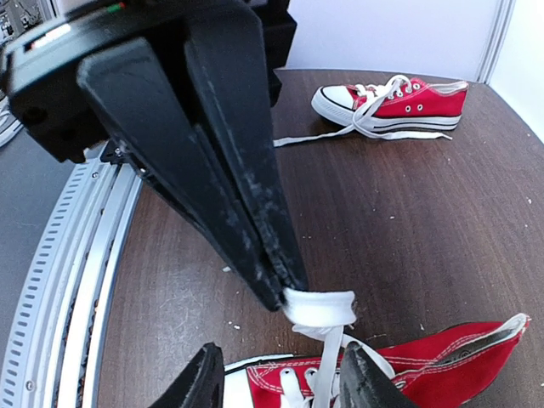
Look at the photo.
### Is the red sneaker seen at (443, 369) to the right of the gripper? True or false?
true

### Is the straight-line distance between the gripper's fingertips and the shoe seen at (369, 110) at most 70 cm? True or false?
true

### Tell me if the shoe is up or down from the red sneaker in this photo.
up

### If the gripper picked up the shoe, would it bring it closer to the camera or farther from the camera to place it at the red sneaker?
closer

